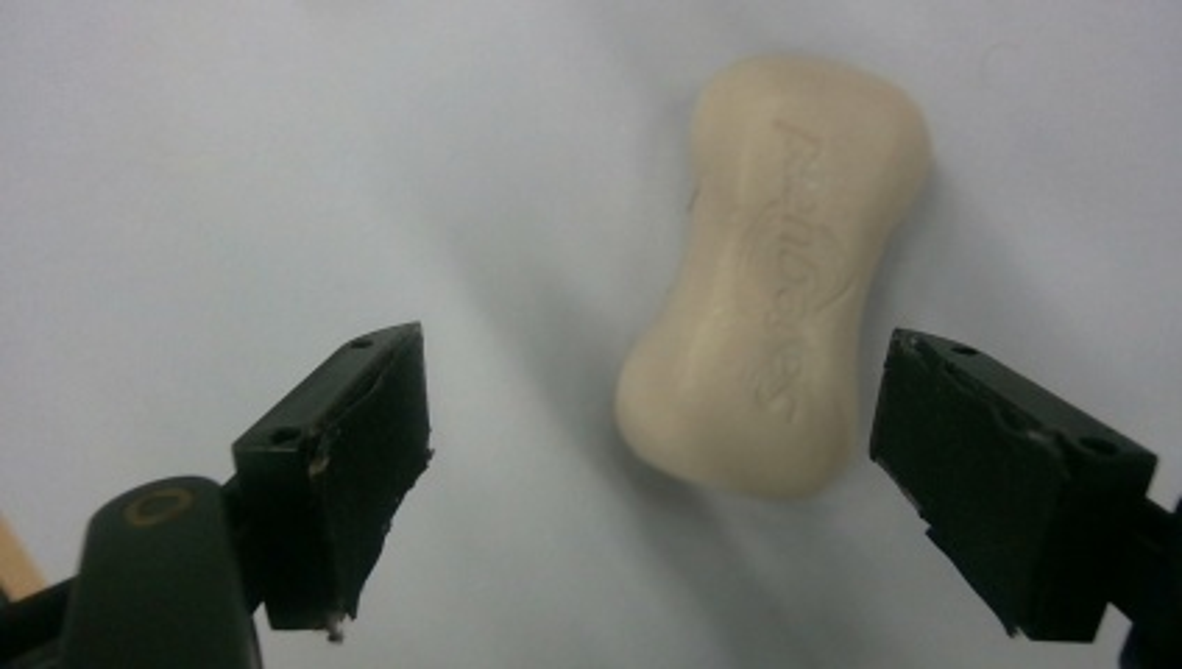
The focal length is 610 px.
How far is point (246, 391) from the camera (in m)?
0.16
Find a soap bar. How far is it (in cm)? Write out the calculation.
Pixel: (776, 280)
Edges: (717, 490), (830, 61)
Size in pixels = √((830 - 717)² + (490 - 61)²) = 444 px
True size ≈ 9.2 cm
Depth = focal length · true size / size in pixels = 610 · 9.2 / 444 = 12.6 cm
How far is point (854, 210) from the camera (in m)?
0.12
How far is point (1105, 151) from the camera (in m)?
0.15
